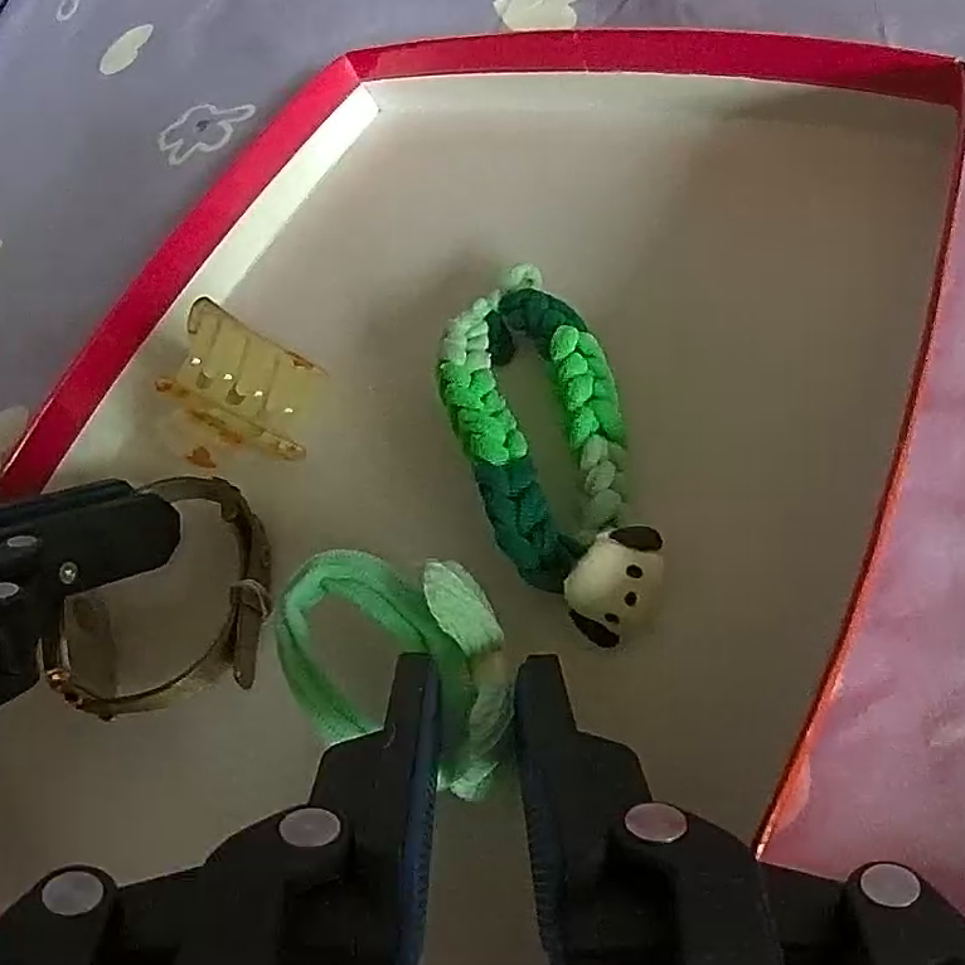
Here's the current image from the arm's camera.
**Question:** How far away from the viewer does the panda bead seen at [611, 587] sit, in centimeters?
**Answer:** 12.6 centimeters.

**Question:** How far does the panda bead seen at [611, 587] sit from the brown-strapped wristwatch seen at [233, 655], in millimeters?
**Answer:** 85 millimeters.

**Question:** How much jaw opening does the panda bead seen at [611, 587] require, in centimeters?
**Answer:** 1.5 centimeters.

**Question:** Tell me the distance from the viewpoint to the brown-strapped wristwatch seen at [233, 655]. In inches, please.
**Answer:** 6.4 inches.

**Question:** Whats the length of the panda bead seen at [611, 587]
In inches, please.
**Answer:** 0.8 inches.

